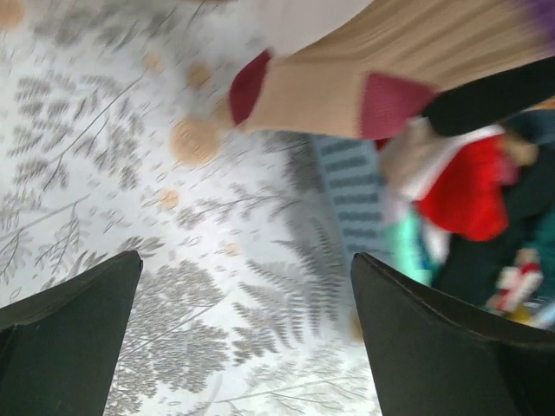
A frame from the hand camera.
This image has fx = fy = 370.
Question: Which sits closer to the camera, the point at (231, 295) or the tan sock at (341, 74), in this frame?
Answer: tan sock at (341, 74)

Question: Tell me if the point at (333, 126) is beyond 10 inches from the camera. Write 1 for yes and 0 for no.
Answer: 0

Question: The point at (349, 172) vs the point at (396, 342): is the first one farther from the camera? Write 1 for yes and 0 for no.
Answer: 1

Question: The point at (359, 283) is how far from the camera? Answer in inches. Number only.
Answer: 6

Question: Depth reading at the point at (145, 34)? Answer in inches. Number only.
Answer: 11

Question: Range to the point at (417, 232)? Answer in inches. Number only.
Answer: 11

Question: If you measured straight from the tan sock at (341, 74) to the point at (333, 126) with a ruler, what would you get? Answer in inches. Number only.
Answer: 1

